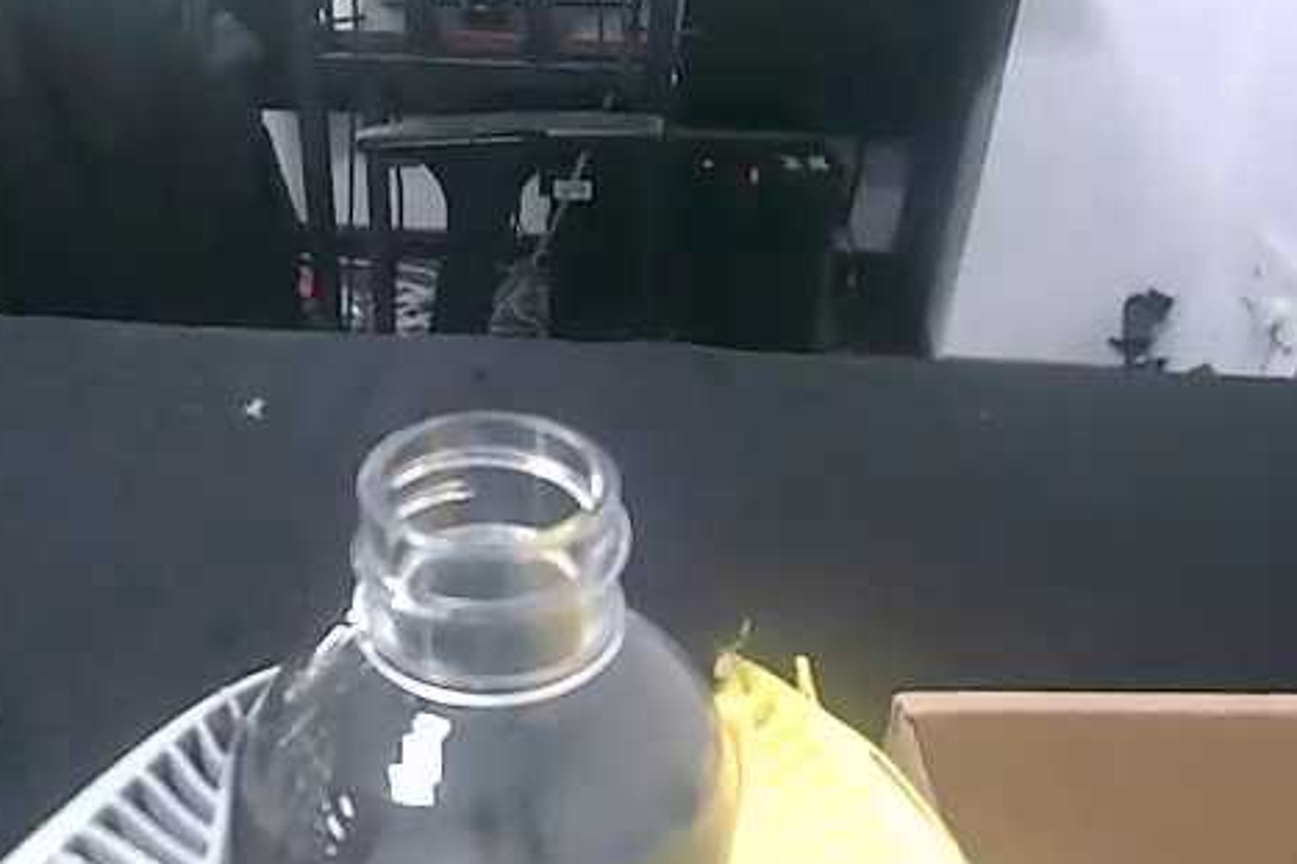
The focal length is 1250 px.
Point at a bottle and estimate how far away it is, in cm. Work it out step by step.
Position in the image: (487, 782)
Edge pixels: (240, 777), (731, 777)
Size in pixels = 731 - 240 = 491 px
Actual size ≈ 4.1 cm
Depth = focal length × actual size / size in pixels = 1250 × 4.1 / 491 = 10.4 cm
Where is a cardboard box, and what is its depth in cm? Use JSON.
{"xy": [1195, 848], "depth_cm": 25.7}
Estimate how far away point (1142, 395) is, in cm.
44.6
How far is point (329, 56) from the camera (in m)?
1.118
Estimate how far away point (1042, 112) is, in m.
1.684
